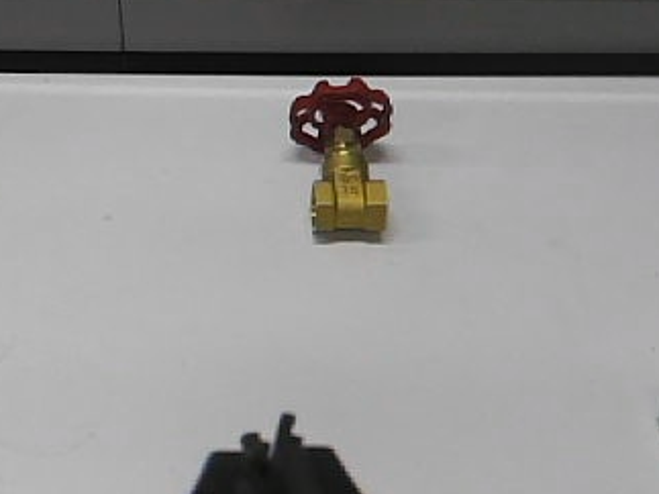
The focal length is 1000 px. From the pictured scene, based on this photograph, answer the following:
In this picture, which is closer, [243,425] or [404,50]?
[243,425]

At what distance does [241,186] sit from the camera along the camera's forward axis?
498 mm

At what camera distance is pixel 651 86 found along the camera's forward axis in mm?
580

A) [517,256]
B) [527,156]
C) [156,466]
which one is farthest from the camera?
[527,156]

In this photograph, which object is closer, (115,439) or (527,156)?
(115,439)

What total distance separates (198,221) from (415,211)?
106 millimetres

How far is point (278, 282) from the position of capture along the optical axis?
45.3 cm

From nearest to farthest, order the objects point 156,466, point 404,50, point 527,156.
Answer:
point 156,466 → point 527,156 → point 404,50

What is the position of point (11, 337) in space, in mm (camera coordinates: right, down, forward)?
(-136, 39, 418)

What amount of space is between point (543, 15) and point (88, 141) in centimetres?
25.4

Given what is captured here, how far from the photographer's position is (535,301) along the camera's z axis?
1.496 feet

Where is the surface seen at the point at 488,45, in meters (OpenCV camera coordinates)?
(0.088, -0.112, 0.571)

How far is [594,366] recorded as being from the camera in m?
0.431

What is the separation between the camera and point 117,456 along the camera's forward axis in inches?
14.98

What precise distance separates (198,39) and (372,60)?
98mm

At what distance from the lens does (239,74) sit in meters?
0.567

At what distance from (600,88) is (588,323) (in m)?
0.180

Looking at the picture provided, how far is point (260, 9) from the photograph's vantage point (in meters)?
0.539

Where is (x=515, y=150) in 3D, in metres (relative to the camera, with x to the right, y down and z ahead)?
(0.096, -0.050, 0.532)

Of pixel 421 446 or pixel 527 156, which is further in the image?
pixel 527 156

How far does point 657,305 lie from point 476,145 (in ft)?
0.422

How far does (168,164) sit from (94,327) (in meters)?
0.113

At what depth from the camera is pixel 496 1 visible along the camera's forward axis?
1.794 ft
